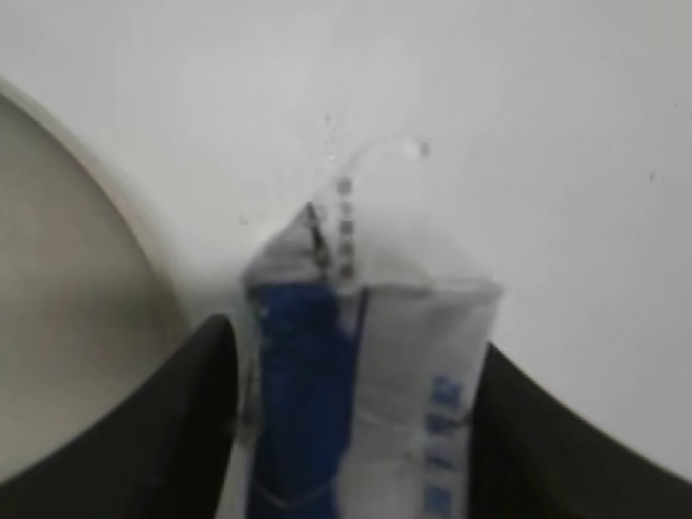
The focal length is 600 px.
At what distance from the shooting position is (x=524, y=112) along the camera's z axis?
0.560 feet

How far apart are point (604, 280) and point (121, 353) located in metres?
0.132

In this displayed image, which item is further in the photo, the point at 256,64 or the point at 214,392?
the point at 256,64

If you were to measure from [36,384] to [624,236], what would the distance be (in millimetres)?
161

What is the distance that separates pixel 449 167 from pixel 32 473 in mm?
129

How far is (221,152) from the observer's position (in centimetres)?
16.1

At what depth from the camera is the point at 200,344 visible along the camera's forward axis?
0.103 meters

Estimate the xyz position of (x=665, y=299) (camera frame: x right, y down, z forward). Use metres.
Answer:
(0.092, 0.011, 0.175)

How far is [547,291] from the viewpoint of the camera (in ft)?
0.558

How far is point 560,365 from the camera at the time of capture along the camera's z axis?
171 millimetres

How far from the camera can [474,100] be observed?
0.169m

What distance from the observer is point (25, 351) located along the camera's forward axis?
0.148m

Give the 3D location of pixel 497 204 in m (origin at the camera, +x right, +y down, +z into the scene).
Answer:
(0.043, -0.016, 0.169)

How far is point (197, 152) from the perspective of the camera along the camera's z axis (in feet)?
0.526

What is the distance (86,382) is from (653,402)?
6.11 inches

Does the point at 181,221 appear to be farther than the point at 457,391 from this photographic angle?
Yes

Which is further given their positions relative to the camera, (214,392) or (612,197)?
(612,197)
